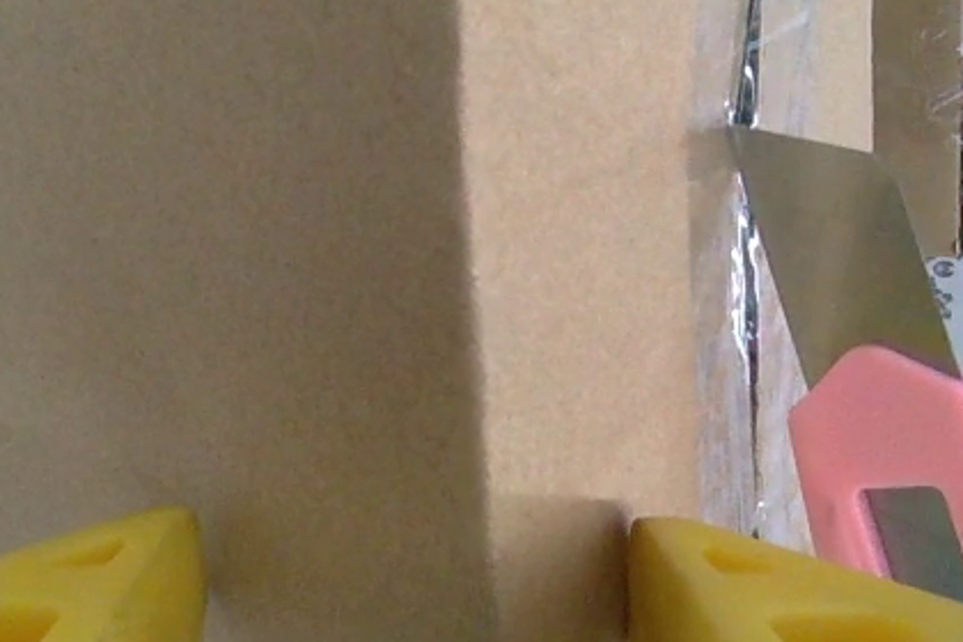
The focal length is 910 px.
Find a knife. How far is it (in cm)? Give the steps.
Position in the image: (915, 494)
Opposite edges: (789, 426), (957, 366)
Size in the image = sqrt((957 - 789)^2 + (426 - 366)^2) = 178 px
Actual size ≈ 2.2 cm
Distance from the camera = focal length * actual size / size in the image = 910 * 2.2 / 178 = 11.2 cm
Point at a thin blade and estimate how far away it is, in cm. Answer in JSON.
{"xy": [844, 260], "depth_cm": 11.0}
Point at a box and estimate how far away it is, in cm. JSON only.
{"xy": [239, 152], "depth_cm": 8.2}
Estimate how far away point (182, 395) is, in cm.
9.4
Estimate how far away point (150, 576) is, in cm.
7.8
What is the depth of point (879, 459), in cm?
11.0
